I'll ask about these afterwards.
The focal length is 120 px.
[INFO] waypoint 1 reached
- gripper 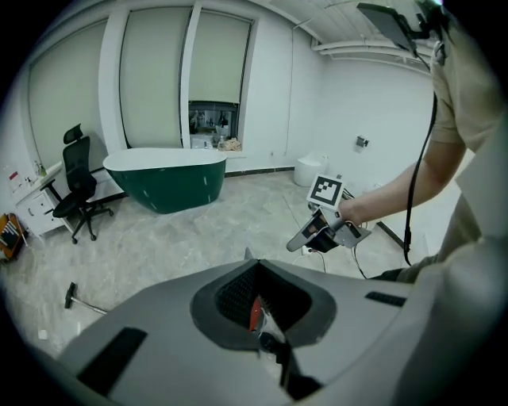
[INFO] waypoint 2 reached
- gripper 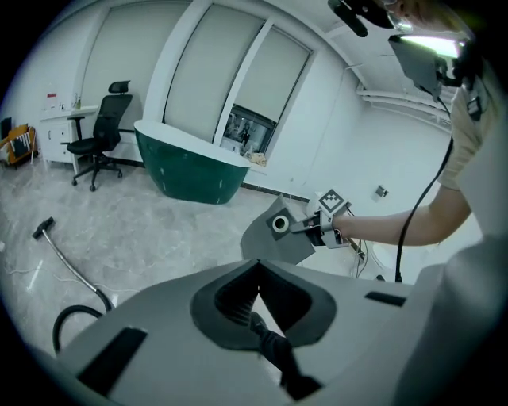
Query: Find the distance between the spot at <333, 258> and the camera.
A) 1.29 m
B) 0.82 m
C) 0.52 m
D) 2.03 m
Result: A
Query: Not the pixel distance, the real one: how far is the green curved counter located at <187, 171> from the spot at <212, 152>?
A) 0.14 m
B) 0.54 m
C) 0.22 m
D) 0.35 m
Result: B
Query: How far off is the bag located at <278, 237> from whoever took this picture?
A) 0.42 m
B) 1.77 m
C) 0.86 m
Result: A
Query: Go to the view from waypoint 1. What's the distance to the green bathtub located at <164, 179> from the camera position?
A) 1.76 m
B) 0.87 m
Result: B
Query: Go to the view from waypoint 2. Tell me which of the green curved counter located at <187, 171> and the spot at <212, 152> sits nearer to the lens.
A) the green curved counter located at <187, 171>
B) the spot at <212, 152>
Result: A
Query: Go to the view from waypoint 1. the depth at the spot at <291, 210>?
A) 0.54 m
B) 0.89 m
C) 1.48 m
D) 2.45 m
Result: C
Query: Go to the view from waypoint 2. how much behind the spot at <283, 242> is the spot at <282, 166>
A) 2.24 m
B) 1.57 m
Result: B
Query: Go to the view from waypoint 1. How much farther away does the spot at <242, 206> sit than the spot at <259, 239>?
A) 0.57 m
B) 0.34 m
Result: B
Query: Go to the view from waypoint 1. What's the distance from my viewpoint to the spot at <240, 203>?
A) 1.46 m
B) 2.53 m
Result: A
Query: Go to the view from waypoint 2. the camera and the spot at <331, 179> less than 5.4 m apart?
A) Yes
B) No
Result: A
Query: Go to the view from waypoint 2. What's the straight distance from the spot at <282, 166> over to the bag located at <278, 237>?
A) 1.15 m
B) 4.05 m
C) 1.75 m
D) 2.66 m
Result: C
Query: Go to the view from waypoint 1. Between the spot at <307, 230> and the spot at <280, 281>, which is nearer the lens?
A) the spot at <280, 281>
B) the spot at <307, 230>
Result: A
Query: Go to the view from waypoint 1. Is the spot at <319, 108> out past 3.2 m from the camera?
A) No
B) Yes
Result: A
